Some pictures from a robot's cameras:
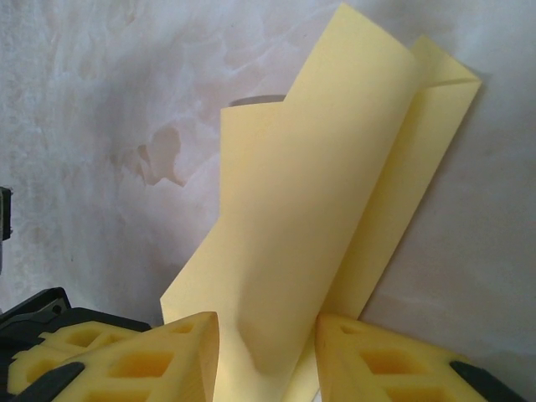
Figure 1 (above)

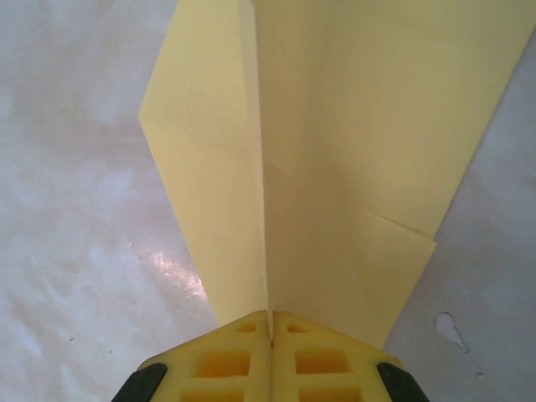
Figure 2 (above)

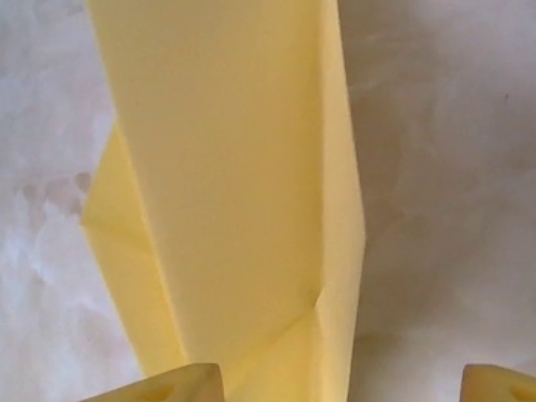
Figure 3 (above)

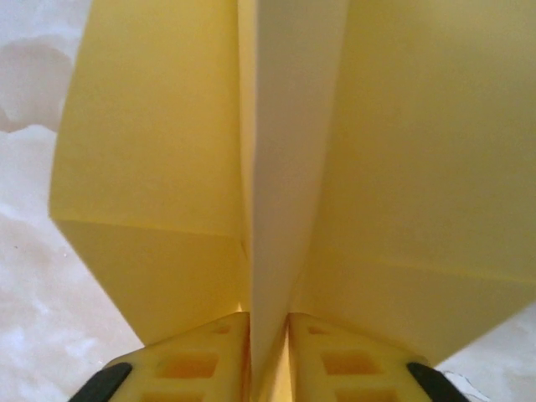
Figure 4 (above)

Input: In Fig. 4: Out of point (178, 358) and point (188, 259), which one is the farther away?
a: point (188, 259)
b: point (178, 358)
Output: a
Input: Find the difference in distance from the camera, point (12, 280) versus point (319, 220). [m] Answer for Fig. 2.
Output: 0.029 meters
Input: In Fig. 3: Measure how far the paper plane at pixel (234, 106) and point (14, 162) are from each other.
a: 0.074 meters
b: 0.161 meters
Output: b
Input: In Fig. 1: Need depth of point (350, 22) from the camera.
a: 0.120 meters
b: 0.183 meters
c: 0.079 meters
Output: c
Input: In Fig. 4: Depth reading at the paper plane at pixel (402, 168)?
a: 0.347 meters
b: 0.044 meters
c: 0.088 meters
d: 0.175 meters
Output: c
